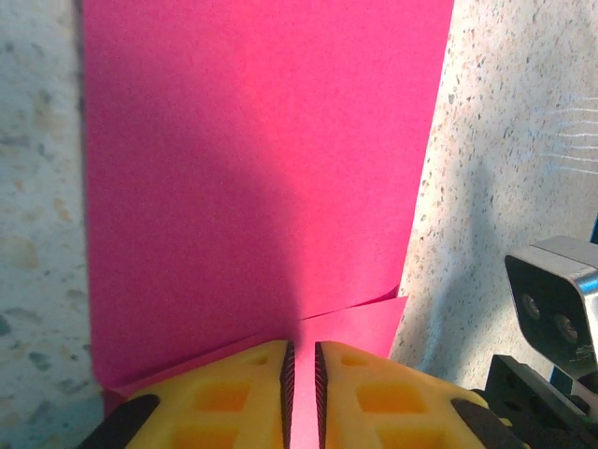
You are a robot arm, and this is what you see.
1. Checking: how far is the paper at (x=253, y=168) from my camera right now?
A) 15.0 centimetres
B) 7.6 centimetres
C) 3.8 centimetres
B
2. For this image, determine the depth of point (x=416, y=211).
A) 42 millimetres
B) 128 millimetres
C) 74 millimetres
B
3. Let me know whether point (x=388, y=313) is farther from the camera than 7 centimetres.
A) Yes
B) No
A
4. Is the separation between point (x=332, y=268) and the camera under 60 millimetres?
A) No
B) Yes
A
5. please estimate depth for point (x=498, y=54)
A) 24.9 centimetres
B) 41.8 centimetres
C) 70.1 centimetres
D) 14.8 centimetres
D
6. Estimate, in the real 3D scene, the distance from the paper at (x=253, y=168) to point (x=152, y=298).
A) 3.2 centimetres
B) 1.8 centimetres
A
